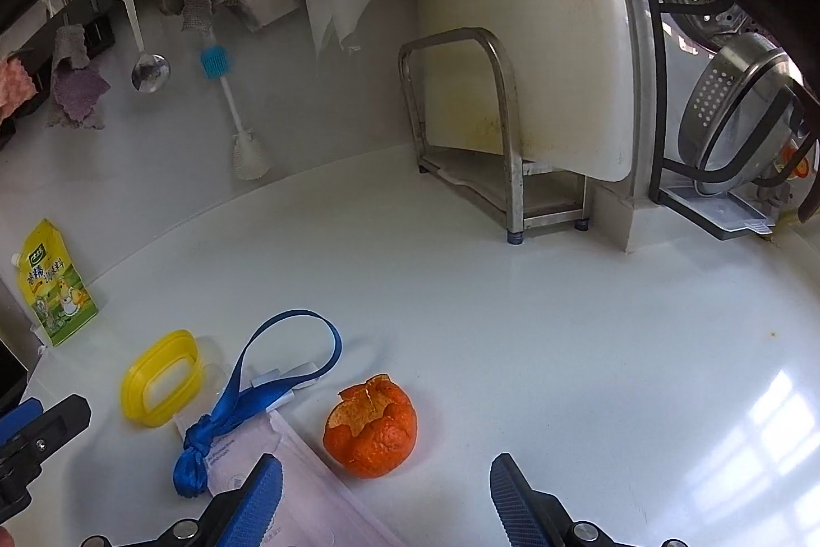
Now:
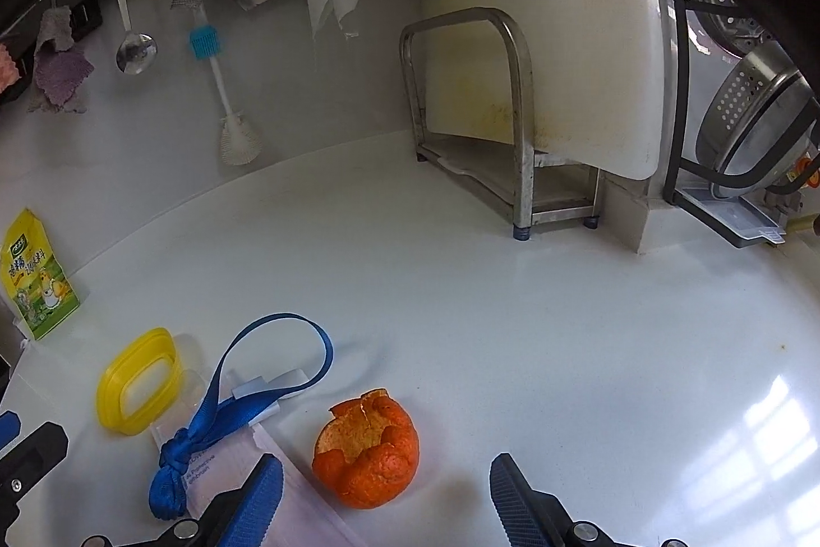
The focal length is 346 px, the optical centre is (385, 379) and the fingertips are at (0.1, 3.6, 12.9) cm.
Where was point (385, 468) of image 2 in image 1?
[385, 437]
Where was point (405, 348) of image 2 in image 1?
[407, 348]
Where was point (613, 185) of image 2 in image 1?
[601, 189]
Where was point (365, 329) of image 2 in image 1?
[369, 327]
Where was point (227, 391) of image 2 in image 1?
[247, 382]
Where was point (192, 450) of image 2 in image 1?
[214, 434]
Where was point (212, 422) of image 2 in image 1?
[233, 407]
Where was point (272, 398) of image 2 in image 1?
[287, 386]
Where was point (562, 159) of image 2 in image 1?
[549, 166]
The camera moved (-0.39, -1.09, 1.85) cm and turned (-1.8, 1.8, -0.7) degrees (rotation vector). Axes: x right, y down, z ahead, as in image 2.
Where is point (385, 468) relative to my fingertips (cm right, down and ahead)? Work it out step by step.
Same point in image 1: (385, 437)
Lens distortion: small
Without the rotation = (385, 437) rotated by (1.8, -1.8, 0.7) degrees = (374, 426)
Shift in y = 426 - 468 = -42 px
Pixels from centre = 426 - 379 = 47 px
Depth = (focal length · move down - pixels from centre · move ahead) / shift = (346 · (-1.09) - 47 · 1.85) / (-42) = (-377.14 - 86.95) / (-42) = -464.09 / (-42) = 11.0 cm
Right of the camera = (x - centre x) · depth / focal length = (385 - 385) · 11.0 / 346 = 0.0 cm
Down from the camera = (y - centre y) · depth / focal length = (468 - 379) · 11.0 / 346 = 2.8 cm
From the fingertips = (right, down, depth) - fingertips = (0.0, 2.8, 11.0) - (0.1, 3.6, 12.9) = (-0.1, -0.8, -1.9) cm
Between the fingers? maybe
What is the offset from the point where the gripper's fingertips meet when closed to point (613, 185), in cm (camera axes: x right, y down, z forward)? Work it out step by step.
Same point in image 1: (601, 189)
Lens distortion: too large to triangulate
Depth by eye ≈ 18.5 cm
Right of the camera ≈ 17.0 cm
Down from the camera ≈ -14.4 cm
From the fingertips = (right, down, depth) - fingertips = (17.0, -14.4, 18.5) - (0.1, 3.6, 12.9) = (16.9, -18.0, 5.6) cm
Between the fingers? no
